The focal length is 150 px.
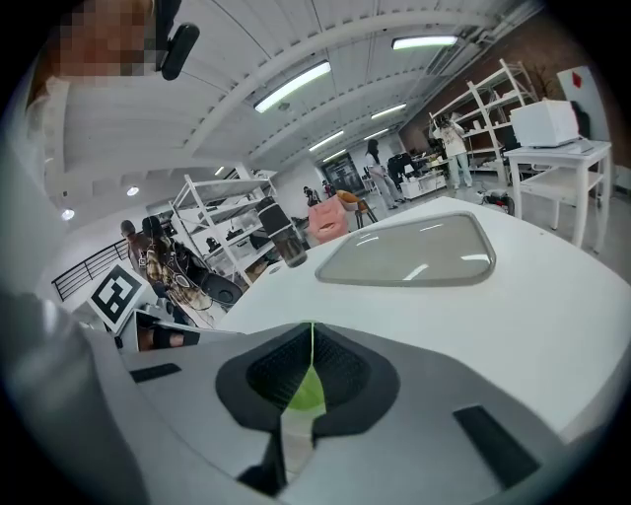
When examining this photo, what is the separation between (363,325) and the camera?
188mm

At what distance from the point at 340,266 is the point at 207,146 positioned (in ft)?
11.49

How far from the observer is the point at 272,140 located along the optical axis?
126.91 inches

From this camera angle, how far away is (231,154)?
292.7 centimetres

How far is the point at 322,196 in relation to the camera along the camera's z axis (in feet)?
18.28

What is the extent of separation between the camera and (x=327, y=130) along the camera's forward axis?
13.736 ft

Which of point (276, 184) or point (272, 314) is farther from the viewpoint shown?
point (276, 184)

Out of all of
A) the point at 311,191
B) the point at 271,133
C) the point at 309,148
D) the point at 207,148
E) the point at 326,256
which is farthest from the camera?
the point at 311,191

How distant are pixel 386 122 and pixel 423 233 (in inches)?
273.85

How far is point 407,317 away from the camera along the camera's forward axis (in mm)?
163

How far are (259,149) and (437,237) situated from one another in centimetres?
441.8

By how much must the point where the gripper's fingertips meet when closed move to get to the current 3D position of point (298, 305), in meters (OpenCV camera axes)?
(-0.028, 0.066, 0.200)

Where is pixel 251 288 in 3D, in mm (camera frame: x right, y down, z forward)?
(-242, 150, 543)

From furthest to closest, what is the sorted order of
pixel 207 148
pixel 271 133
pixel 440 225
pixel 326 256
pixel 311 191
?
1. pixel 311 191
2. pixel 271 133
3. pixel 207 148
4. pixel 326 256
5. pixel 440 225

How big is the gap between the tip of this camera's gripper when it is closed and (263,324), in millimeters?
247

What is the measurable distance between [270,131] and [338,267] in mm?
3993

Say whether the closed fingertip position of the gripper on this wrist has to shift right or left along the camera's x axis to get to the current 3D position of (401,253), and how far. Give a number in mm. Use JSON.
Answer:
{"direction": "right", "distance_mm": 189}

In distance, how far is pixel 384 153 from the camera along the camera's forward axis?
5065 mm

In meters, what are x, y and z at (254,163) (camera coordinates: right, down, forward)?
(-1.804, -2.630, 3.975)

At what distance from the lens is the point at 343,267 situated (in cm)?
35.3

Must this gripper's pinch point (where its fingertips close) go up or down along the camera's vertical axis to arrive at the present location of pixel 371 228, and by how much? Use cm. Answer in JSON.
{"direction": "up", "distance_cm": 12.7}

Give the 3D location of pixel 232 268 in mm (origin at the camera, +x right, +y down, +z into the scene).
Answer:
(-1140, 264, 1906)

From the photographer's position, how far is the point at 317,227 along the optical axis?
2408mm

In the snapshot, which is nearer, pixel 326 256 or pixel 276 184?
pixel 326 256

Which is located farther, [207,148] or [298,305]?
[207,148]

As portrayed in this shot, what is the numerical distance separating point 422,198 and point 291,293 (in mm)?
3628

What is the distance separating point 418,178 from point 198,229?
4214mm
